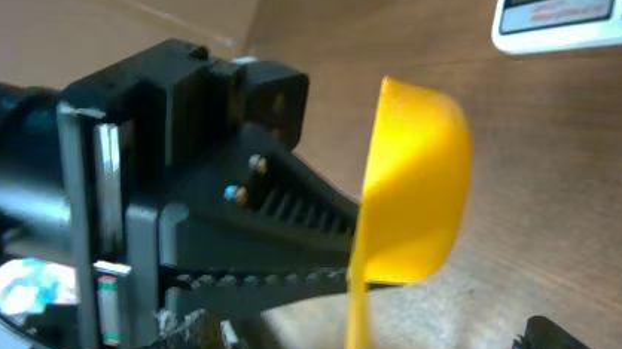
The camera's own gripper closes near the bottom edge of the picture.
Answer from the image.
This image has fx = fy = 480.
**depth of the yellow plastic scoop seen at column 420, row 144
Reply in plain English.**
The yellow plastic scoop seen at column 420, row 144 sits about 5.2 inches away.

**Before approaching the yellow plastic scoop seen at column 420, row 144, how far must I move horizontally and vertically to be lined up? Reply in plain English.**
Shift 0.5 inches right and 0.8 inches up.

